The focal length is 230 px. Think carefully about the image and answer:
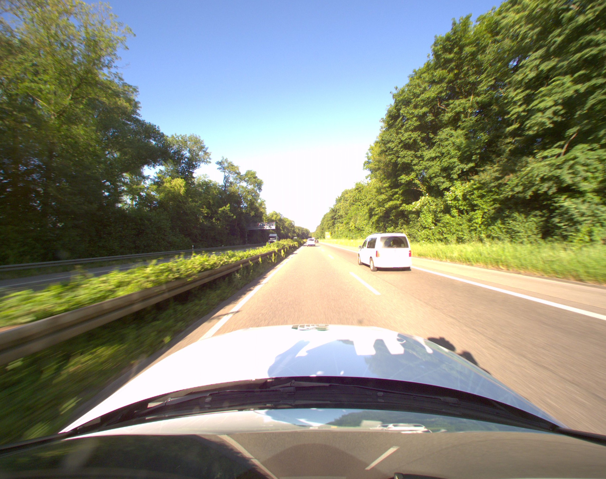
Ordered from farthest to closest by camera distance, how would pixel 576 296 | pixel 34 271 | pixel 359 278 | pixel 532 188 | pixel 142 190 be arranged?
pixel 142 190 → pixel 34 271 → pixel 532 188 → pixel 359 278 → pixel 576 296

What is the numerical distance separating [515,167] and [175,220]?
39.6m

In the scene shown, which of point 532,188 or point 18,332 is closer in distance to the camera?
point 18,332

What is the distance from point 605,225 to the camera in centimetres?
946

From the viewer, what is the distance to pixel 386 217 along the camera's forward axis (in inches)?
1390

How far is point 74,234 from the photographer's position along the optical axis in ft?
58.0

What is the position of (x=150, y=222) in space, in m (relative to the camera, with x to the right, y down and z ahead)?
(-18.60, -1.79, 26.86)

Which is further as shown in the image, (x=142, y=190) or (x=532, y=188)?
(x=142, y=190)

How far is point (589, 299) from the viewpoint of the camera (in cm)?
538

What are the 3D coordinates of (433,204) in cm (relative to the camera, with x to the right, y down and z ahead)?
(1269, -338, 2278)

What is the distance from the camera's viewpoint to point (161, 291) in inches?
159

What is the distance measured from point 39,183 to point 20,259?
751 cm

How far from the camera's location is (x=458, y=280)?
26.0ft

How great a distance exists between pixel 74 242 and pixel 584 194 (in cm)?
3143

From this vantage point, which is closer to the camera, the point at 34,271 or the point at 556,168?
the point at 556,168

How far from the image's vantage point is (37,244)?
51.7 feet

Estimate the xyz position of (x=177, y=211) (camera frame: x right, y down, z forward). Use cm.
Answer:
(-2094, -425, 3660)

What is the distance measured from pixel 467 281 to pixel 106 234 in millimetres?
27453

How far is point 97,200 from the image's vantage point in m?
20.1

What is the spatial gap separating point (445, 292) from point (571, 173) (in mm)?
9706

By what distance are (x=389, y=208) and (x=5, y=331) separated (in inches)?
1327

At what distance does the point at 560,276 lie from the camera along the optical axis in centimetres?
781

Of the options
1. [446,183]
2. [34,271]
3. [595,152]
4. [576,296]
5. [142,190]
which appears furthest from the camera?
[142,190]
